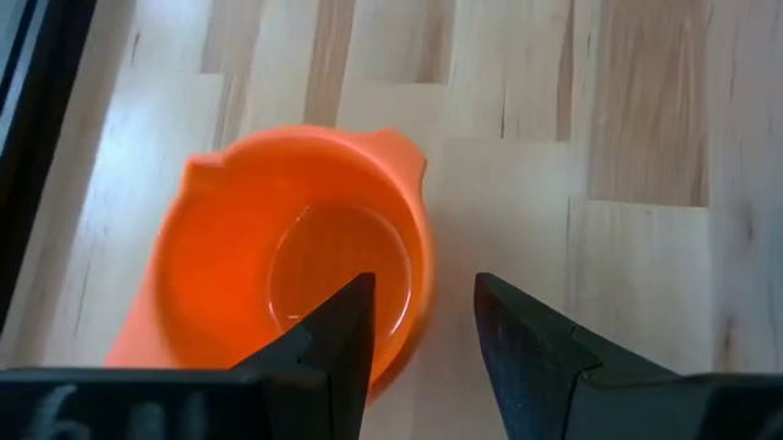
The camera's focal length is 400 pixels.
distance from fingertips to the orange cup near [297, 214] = 64 mm
